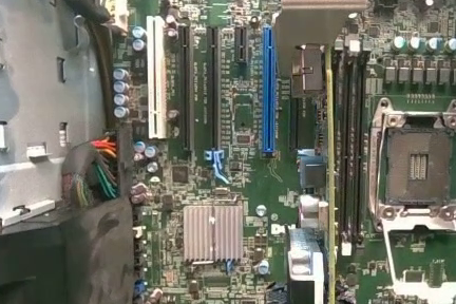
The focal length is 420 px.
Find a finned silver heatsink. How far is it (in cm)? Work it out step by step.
Position in the image: (212, 228)
Edge pixels: (184, 233), (242, 233)
Apparent size = 242 - 184 = 58 px
True size ≈ 4.4 cm
Depth = focal length · true size / apparent size = 420 · 4.4 / 58 = 31.9 cm
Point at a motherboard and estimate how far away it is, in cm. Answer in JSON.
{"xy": [231, 144], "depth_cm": 31.5}
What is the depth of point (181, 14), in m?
0.302
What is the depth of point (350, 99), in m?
0.312
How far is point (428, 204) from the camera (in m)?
0.324
